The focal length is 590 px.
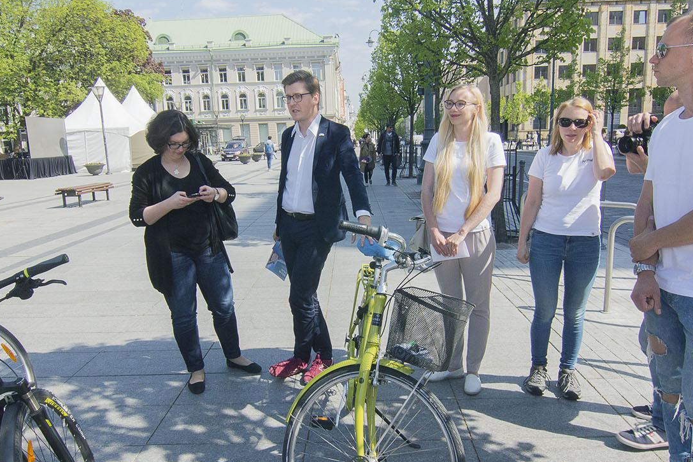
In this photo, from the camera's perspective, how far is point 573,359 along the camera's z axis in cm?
386

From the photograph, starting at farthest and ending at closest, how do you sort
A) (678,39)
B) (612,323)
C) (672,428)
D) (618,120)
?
(618,120) > (612,323) > (672,428) > (678,39)

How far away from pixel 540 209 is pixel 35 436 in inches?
123

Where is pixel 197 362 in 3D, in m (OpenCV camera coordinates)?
(-1.05, 0.93, 4.08)

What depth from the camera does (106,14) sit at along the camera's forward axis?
4309 cm

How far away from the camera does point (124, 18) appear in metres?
50.5

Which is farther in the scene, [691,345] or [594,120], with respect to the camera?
[594,120]

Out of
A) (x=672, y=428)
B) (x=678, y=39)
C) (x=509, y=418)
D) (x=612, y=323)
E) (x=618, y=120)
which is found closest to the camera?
(x=678, y=39)

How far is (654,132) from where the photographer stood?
2.54 m

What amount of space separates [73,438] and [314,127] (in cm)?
230

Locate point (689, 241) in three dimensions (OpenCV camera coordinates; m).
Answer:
(1.27, 0.04, 2.24)

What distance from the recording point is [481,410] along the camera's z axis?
3.70 metres

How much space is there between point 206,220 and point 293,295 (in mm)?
786

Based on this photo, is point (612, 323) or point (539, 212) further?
point (612, 323)

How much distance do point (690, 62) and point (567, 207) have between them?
155cm

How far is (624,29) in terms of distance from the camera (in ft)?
208

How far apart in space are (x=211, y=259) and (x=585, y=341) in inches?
123

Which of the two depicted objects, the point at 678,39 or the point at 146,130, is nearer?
the point at 678,39

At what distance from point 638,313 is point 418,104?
25603 millimetres

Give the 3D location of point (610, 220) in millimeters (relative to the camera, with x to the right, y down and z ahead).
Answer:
(5321, -213, 12125)

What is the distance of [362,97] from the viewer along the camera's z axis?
2647 inches

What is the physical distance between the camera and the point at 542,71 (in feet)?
256

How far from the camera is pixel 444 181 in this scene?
12.4 ft
